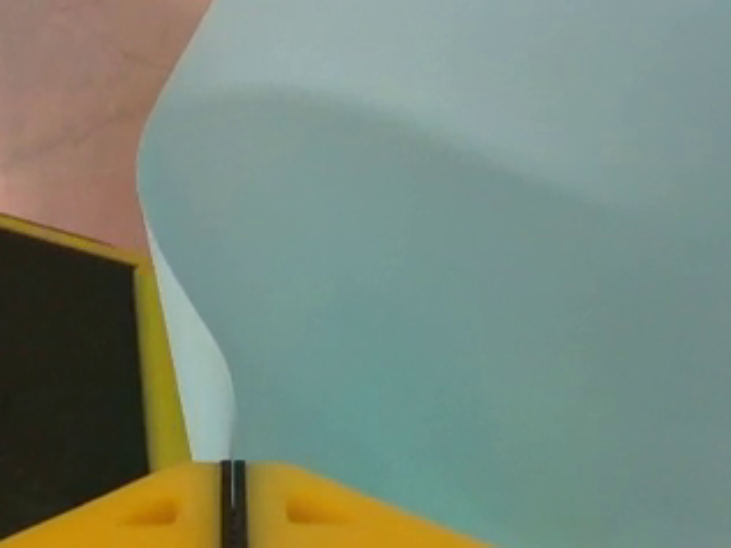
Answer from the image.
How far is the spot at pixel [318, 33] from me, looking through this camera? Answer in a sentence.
The spot at pixel [318, 33] sits 155 mm from the camera.
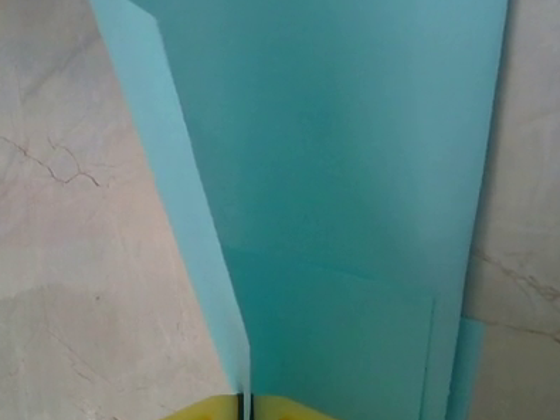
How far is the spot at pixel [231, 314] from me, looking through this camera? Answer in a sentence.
The spot at pixel [231, 314] sits 117 mm from the camera.
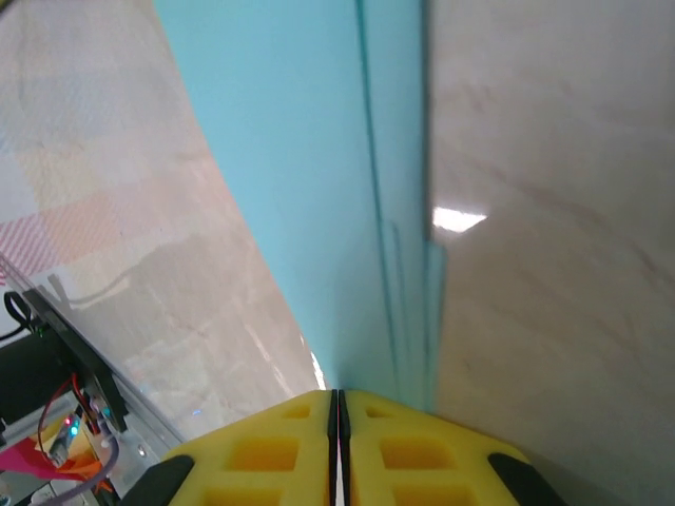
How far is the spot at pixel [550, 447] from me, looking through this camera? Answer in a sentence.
The spot at pixel [550, 447] sits 62 mm from the camera.
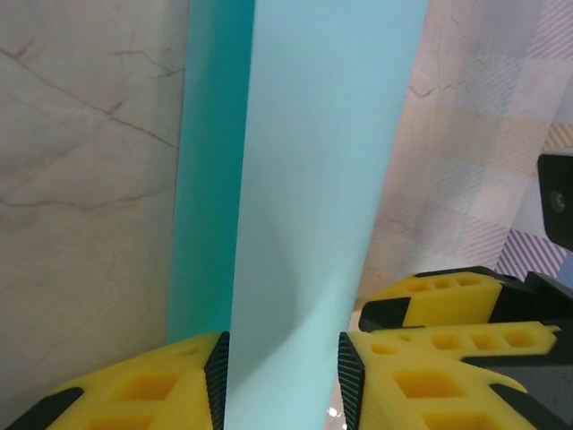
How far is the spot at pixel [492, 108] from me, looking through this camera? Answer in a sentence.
The spot at pixel [492, 108] sits 240 mm from the camera.
